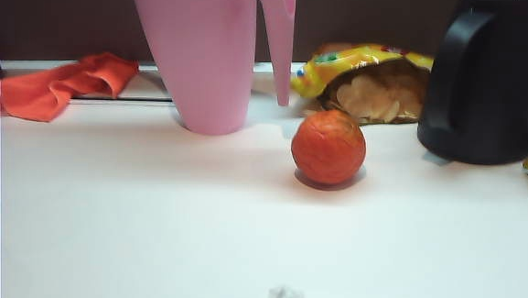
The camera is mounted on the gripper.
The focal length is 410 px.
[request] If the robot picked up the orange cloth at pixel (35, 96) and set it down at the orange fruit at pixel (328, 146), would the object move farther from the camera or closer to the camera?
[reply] closer
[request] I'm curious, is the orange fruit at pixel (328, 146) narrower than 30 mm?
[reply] nope
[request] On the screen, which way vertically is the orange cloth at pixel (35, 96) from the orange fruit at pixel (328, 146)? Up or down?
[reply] up
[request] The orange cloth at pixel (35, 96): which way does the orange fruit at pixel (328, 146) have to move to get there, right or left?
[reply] left
